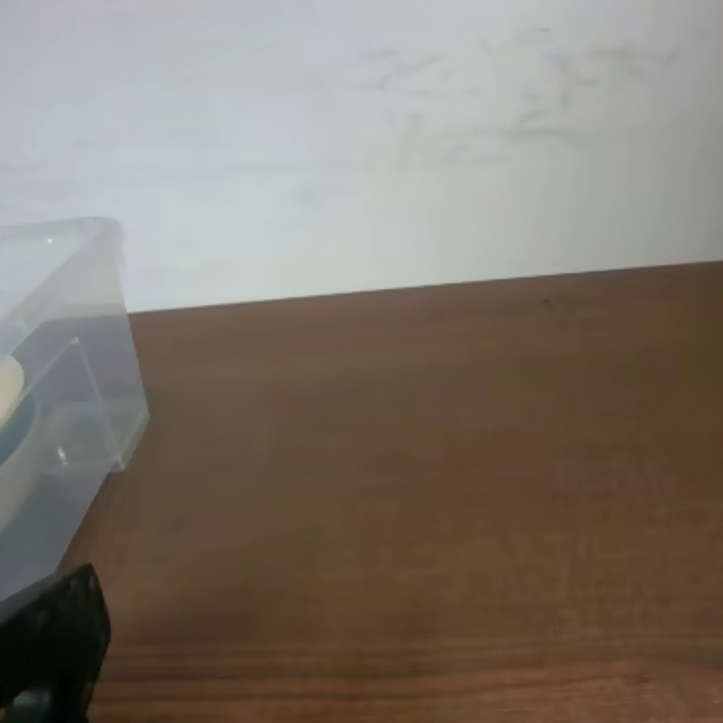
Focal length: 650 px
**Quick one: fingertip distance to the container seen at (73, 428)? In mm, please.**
Approx. 322 millimetres.

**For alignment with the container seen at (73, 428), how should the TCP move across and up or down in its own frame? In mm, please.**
191 millimetres left, 111 millimetres down.

